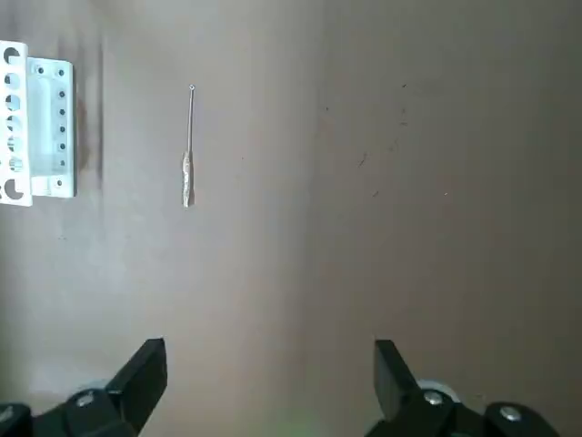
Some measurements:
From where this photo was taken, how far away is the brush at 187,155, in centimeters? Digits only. 57.5
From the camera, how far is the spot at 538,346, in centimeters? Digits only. 60.1
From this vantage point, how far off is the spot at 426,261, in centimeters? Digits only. 58.5
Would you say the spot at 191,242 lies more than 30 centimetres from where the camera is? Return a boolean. true
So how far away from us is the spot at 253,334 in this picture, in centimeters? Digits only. 62.6
